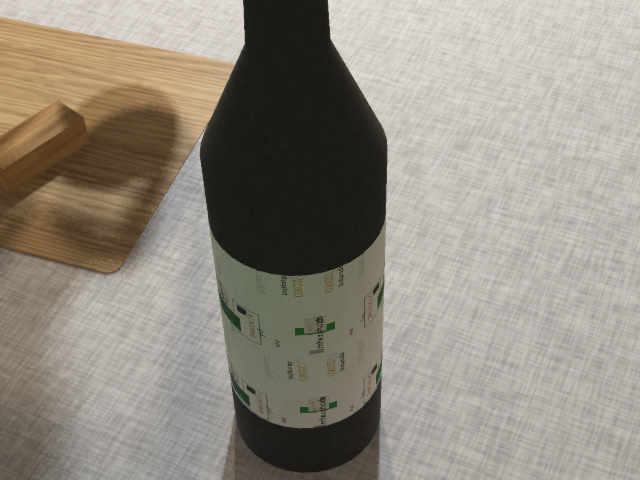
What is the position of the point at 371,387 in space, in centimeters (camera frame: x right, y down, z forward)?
(2.5, 7.1, 54.6)

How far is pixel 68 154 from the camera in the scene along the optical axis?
731mm

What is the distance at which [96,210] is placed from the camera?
0.697 metres

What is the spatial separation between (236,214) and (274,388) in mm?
110

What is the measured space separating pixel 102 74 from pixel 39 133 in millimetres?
91

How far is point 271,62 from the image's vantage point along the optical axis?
0.409 m

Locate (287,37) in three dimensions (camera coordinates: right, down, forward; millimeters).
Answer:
(-11, -71, 400)

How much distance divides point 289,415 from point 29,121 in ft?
0.986

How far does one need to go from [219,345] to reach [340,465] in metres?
0.102

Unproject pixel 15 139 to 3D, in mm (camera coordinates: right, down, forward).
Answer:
(-191, -63, 712)

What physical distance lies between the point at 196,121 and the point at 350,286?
0.309 m

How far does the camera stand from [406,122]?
74.8 centimetres

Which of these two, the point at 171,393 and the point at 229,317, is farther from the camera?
the point at 171,393

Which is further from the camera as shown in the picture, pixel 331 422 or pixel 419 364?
pixel 419 364

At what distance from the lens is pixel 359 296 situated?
0.485 m

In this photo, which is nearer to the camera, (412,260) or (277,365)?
(277,365)

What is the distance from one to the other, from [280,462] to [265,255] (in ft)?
0.507

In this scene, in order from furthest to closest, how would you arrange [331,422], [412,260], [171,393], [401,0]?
[401,0] → [412,260] → [171,393] → [331,422]

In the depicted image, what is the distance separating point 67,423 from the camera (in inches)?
23.33

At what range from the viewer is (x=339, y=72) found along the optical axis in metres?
0.424

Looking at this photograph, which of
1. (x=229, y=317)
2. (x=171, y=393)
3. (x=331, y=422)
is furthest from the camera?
(x=171, y=393)

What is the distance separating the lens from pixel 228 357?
54.2 centimetres

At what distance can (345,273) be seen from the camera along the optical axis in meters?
0.467
